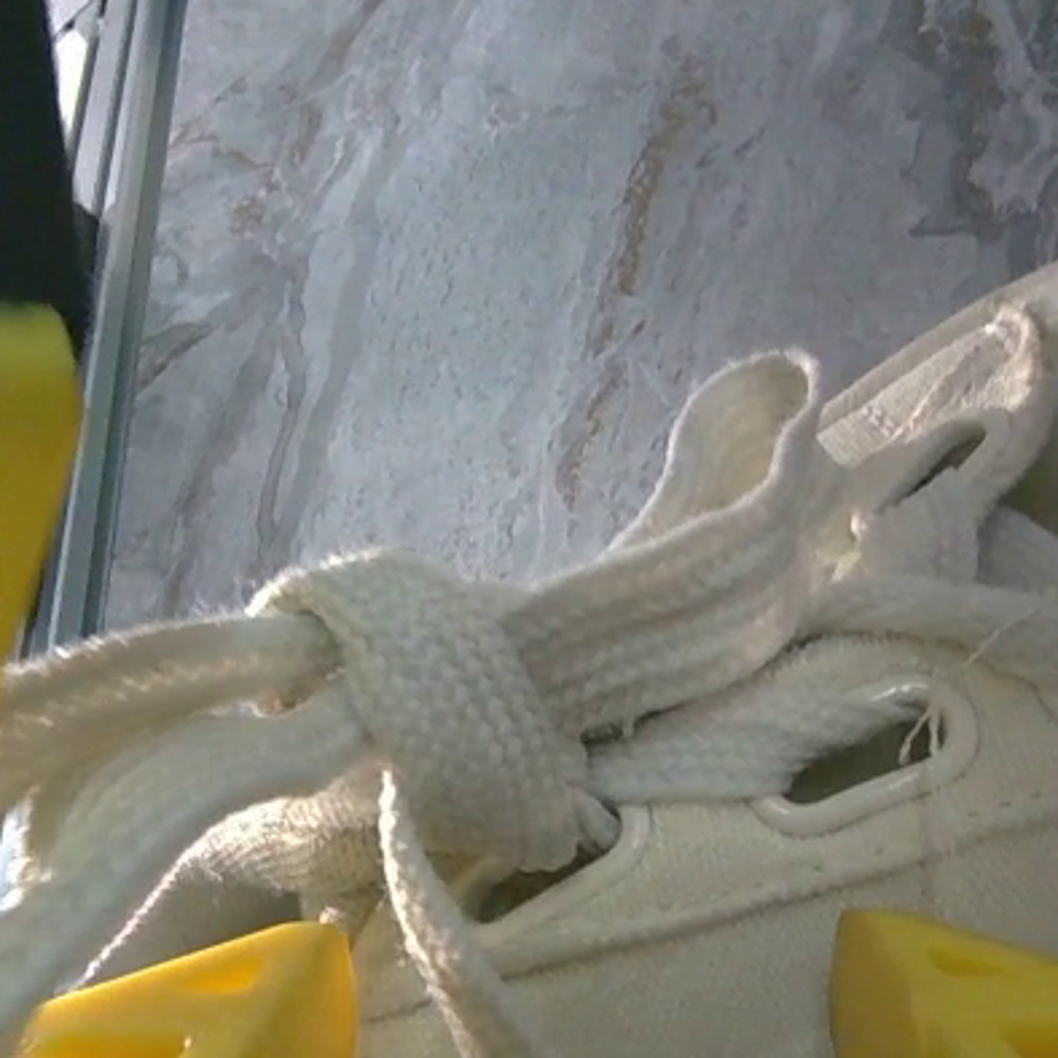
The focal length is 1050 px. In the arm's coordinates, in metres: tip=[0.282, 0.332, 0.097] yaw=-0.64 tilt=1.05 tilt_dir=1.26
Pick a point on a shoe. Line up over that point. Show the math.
Shoe: at (1035, 643)
Going straight down, the gripper lands at: (643, 981)
Error right in the image ~ 0.041 m
Error up in the image ~ 0.029 m
Image right, in the arm's axes = (cos(yaw), sin(yaw)) = (cos(-0.64), sin(-0.64)) = (0.802, -0.597)
Image up, in the arm's axes = (-sin(yaw), cos(yaw)) = (0.597, 0.802)
Move = error right * image right + error up * image up = 0.041 * (0.802, -0.597) + 0.029 * (0.597, 0.802) = (0.050, -0.001) m
Goal = tip + move = (0.282, 0.332) + (0.050, -0.001) = (0.332, 0.331) m
Distance to move = sqrt(0.050**2 + (-0.001)**2) = 0.050 m
Lined up already (within 0.02 m)? 0.050 >= 0.02, so no
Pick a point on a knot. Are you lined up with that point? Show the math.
Knot: at (490, 777)
Going straight down, the gripper lands at: (643, 981)
Error right in the image ~ -0.004 m
Error up in the image ~ 0.015 m
Image right, in the arm's axes = (cos(yaw), sin(yaw)) = (cos(-0.64), sin(-0.64)) = (0.802, -0.597)
Image up, in the arm's axes = (-sin(yaw), cos(yaw)) = (0.597, 0.802)
Move = error right * image right + error up * image up = -0.004 * (0.802, -0.597) + 0.015 * (0.597, 0.802) = (0.006, 0.014) m
Goal = tip + move = (0.282, 0.332) + (0.006, 0.014) = (0.288, 0.346) m
Distance to move = sqrt(0.006**2 + 0.014**2) = 0.015 m
Lined up (within 0.02 m)? 0.015 < 0.02, so yes
